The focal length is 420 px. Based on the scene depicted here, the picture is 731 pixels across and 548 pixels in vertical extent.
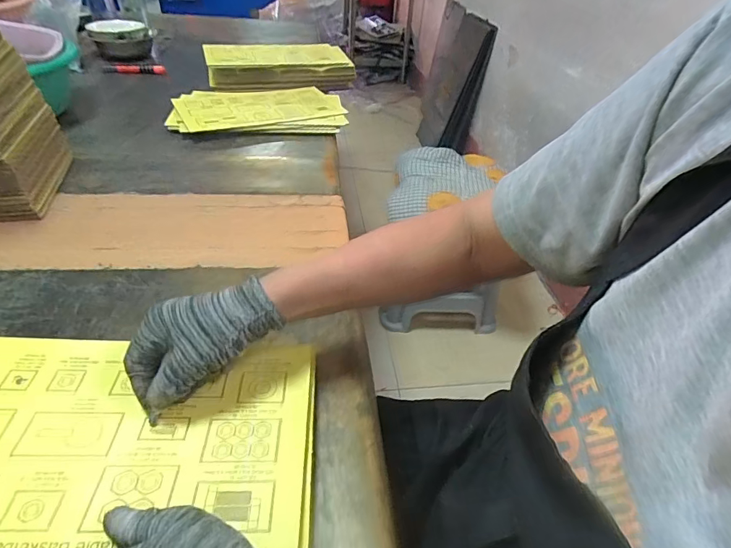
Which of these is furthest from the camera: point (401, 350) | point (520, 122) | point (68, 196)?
point (520, 122)

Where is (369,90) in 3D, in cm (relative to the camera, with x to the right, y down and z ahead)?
(2.6, -118.1, 273.5)

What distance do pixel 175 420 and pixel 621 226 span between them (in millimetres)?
341

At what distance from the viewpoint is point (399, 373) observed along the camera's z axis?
46.27 inches

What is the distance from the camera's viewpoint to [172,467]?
30.8 cm

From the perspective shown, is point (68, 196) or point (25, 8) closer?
point (68, 196)

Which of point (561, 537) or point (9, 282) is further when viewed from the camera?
point (9, 282)

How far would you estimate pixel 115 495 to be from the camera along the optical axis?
29.0 centimetres

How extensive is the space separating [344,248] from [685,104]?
0.243m

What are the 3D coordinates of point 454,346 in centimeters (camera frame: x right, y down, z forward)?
(26.1, 21.2, 124.9)

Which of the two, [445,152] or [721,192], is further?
[445,152]

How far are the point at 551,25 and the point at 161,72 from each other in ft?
3.918

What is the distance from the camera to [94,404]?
0.337 m

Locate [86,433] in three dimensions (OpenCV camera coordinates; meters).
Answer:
(-0.210, 0.120, 0.319)

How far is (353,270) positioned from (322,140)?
49.3cm

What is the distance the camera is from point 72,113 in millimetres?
793

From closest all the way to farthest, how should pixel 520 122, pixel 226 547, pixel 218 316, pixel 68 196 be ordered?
pixel 226 547, pixel 218 316, pixel 68 196, pixel 520 122

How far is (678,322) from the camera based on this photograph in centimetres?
18.9

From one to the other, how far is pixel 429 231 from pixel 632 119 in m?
0.173

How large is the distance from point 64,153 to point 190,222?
223 millimetres

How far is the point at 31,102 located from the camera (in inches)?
21.28

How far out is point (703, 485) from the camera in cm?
17.0

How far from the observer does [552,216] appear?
0.289 m
